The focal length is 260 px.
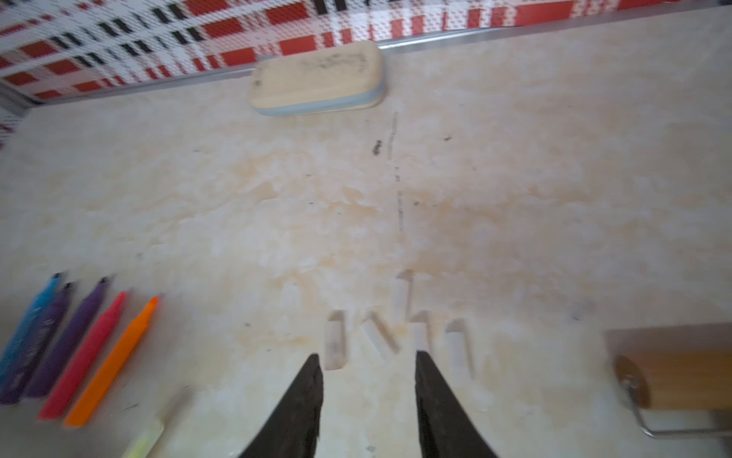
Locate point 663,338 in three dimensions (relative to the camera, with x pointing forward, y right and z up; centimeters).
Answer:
(18.2, 21.1, -7.5)

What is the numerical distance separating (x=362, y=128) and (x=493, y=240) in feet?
0.63

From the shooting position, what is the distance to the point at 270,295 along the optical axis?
0.26 m

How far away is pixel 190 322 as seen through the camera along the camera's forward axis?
0.875ft

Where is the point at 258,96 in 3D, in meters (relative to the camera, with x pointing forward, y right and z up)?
(0.321, -0.138, 0.151)

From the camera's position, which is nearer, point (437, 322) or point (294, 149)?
point (437, 322)

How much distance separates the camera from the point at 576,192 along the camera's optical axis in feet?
0.76

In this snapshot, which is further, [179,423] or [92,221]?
[92,221]

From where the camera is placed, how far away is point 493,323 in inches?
8.19

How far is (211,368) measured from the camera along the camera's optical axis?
244 millimetres

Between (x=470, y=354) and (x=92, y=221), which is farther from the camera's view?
(x=92, y=221)

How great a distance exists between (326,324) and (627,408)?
8.83 inches

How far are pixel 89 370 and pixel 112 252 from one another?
129 mm

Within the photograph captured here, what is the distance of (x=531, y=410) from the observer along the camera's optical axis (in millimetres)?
183

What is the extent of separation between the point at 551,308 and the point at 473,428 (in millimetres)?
186

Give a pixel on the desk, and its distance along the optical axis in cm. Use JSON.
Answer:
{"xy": [514, 198], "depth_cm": 24.3}

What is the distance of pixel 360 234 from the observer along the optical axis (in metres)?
0.26

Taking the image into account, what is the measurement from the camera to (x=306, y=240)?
273 mm
